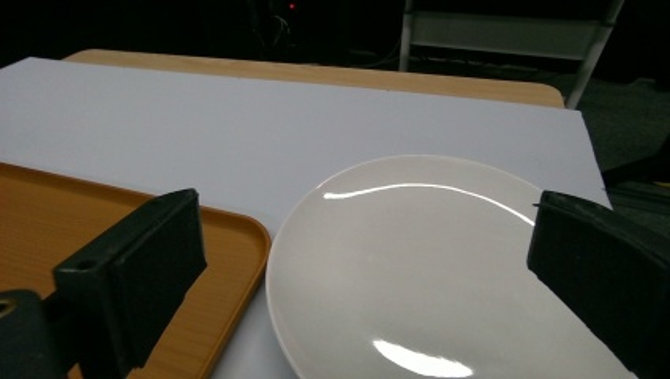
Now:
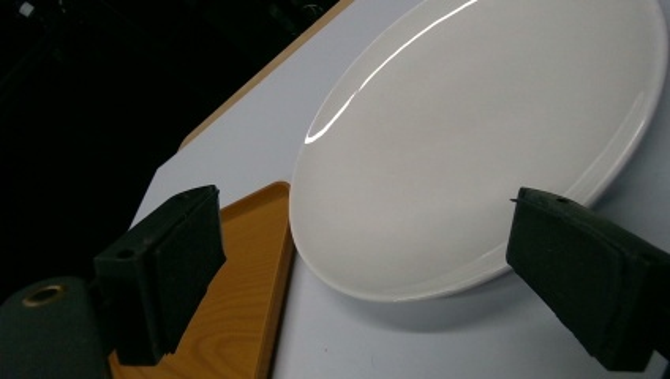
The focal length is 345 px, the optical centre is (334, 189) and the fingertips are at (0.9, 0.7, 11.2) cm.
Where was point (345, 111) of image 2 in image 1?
[371, 193]
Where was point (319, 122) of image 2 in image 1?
[337, 183]
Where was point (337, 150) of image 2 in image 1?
[344, 222]
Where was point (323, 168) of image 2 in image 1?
[322, 230]
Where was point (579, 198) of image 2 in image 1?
out of view
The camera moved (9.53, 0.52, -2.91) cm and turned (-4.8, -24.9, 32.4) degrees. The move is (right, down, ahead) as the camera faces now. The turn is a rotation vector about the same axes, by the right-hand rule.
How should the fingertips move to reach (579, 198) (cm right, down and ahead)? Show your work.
Same point in image 1: out of view, so can't triangulate
Depth ~ 10.9 cm
Right of the camera = (x - centre x) * depth / focal length = (579 - 334) * 10.9 / 345 = 7.7 cm
Down from the camera = (y - centre y) * depth / focal length = (198 - 189) * 10.9 / 345 = 0.3 cm
Offset = (right, down, depth) - fingertips = (7.7, 0.3, 10.9) - (0.9, 0.7, 11.2) = (6.8, -0.4, -0.3) cm
Would closing now pinch that exact spot? no
